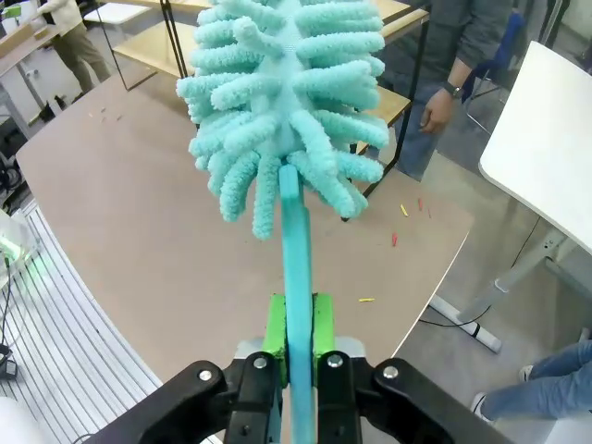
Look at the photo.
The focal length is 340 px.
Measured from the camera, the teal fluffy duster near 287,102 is 0.10m away.
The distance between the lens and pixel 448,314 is 1.31m.
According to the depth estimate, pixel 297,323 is 0.12m from the camera.
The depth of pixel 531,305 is 1.31m.
